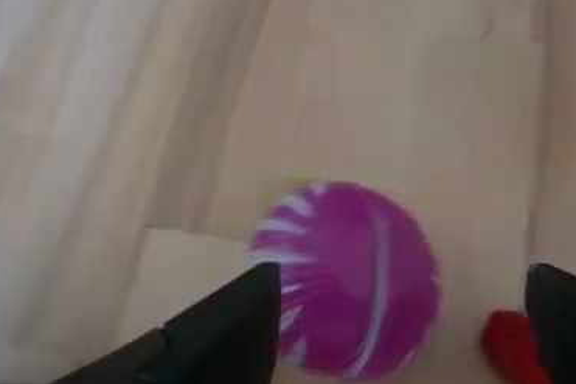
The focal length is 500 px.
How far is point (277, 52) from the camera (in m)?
0.206
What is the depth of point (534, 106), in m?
0.180
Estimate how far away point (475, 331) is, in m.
0.158
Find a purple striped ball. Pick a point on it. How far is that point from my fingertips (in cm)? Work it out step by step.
Where the fingertips would meet: at (405, 291), depth ~ 11.0 cm
Purple striped ball: at (348, 280), depth ~ 12.8 cm
Ahead = object depth - fingertip depth = 12.8 - 11.0 = 1.8 cm
Right of the fingertips ~ -1.3 cm
Down from the fingertips ~ 0.0 cm
Distance = sqrt(ahead**2 + right**2 + down**2) = sqrt(1.8**2 + (-1.3)**2 + 0.0**2) = 2.2 cm
